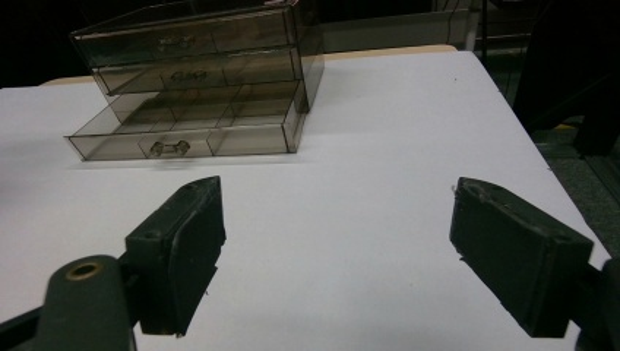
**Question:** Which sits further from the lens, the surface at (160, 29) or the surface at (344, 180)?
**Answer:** The surface at (160, 29)

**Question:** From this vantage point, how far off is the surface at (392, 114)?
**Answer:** Roughly 307 mm

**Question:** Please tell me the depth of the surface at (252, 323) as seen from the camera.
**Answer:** Roughly 160 mm

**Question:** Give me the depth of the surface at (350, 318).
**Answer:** Roughly 156 mm

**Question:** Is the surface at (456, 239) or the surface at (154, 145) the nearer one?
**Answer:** The surface at (456, 239)

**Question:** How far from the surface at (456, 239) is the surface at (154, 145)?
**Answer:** Roughly 272 mm

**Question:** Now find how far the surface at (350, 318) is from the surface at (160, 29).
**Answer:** Roughly 299 mm

